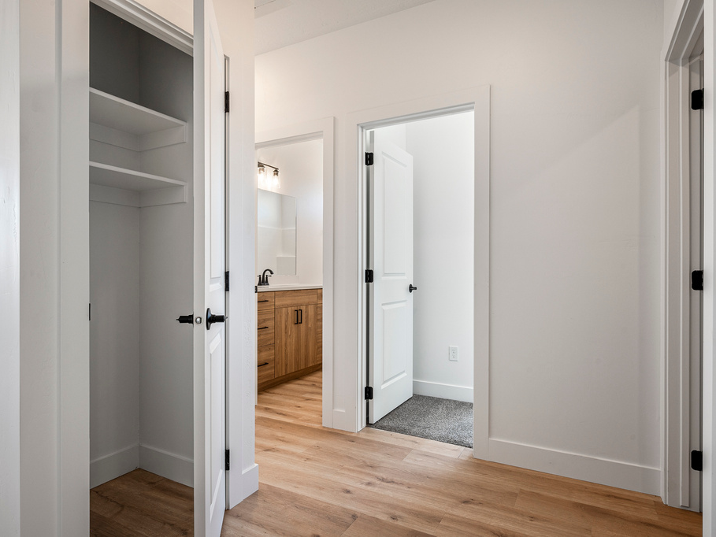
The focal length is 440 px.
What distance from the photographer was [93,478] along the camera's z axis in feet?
6.84

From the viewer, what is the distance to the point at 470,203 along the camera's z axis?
3699mm

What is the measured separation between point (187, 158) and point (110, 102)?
1.41 feet

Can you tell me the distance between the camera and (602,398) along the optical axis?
7.26 feet

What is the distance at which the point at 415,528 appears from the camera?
5.86 ft

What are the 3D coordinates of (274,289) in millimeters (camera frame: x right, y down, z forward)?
(-738, 184, 3852)

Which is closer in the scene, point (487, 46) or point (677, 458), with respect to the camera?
point (677, 458)

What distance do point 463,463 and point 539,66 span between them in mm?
2194

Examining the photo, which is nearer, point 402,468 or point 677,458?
point 677,458

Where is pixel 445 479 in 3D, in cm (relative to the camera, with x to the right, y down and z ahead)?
(44, 107, 222)

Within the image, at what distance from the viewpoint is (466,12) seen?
8.40 ft

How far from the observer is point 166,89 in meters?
2.34

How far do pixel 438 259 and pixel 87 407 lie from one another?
9.75 ft

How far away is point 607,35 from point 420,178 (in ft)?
6.17

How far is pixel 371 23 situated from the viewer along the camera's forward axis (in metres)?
2.86

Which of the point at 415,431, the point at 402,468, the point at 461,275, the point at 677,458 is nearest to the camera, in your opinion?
the point at 677,458

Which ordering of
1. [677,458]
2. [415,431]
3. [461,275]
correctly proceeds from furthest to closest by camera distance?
[461,275] → [415,431] → [677,458]

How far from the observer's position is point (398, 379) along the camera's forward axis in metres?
3.41

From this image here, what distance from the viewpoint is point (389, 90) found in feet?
9.23

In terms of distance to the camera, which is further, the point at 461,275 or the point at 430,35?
the point at 461,275

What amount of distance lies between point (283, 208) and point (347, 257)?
2129 mm

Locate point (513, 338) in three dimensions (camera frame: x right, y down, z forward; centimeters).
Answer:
(86, 38, 242)

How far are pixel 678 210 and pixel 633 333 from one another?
0.61 metres
